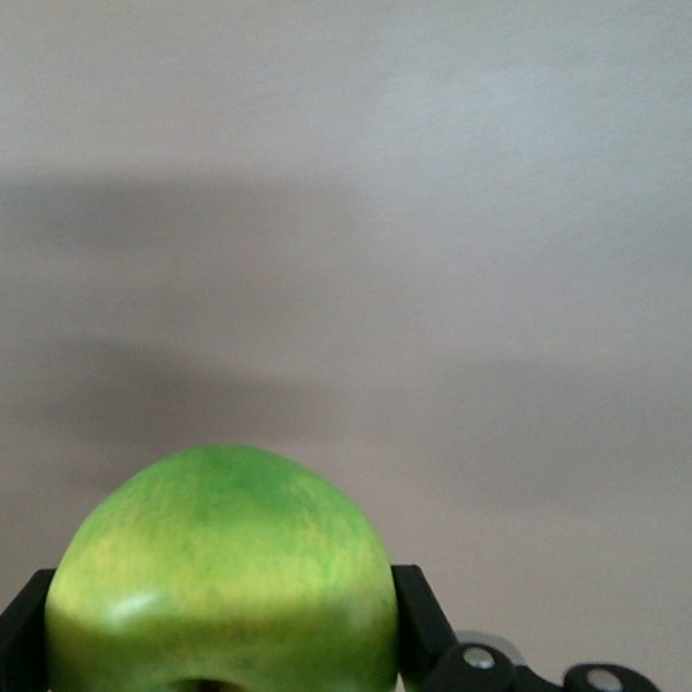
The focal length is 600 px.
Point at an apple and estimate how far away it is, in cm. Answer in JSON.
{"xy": [222, 597], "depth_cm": 11.3}
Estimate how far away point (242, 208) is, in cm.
26.6
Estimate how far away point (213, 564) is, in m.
0.115
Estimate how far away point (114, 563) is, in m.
0.119
